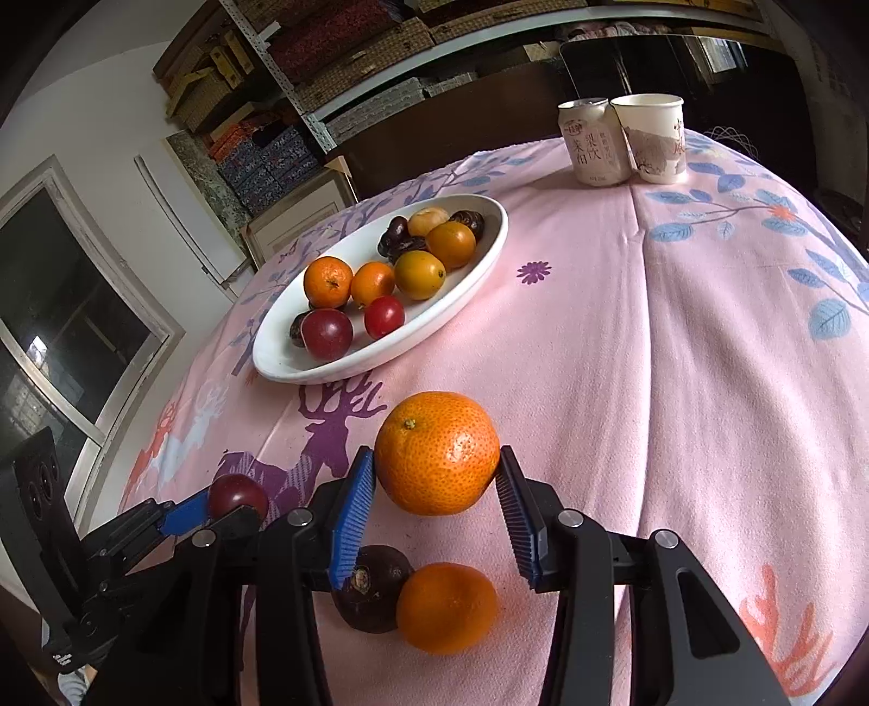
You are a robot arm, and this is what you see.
Give me the range from the camera to the small orange.
Answer: The camera is 89 millimetres from the small orange.
What's nearer the camera in this picture, the paper cup or the orange mandarin?
Answer: The orange mandarin is closer to the camera.
How wide is the orange mandarin, so I know how far to open the claw?
Answer: Around 43 millimetres across.
What is the distance between the camera and the white plate?
Answer: I'd say 203 millimetres.
I want to know how far the dark purple fruit is from the camera.
Answer: Its depth is about 111 millimetres.
So how far away from us is the drink can in this picture?
Answer: The drink can sits about 238 millimetres away.
